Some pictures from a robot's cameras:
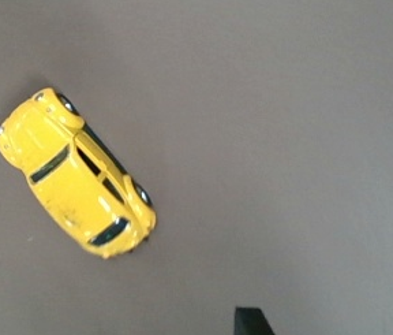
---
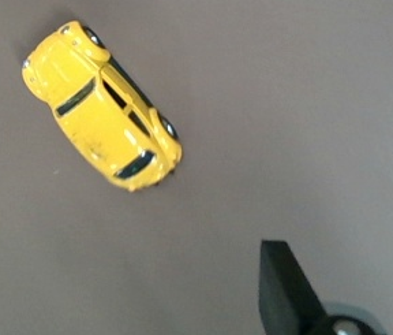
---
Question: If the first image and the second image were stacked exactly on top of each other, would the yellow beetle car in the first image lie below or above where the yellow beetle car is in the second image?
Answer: below

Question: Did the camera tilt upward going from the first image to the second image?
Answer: no

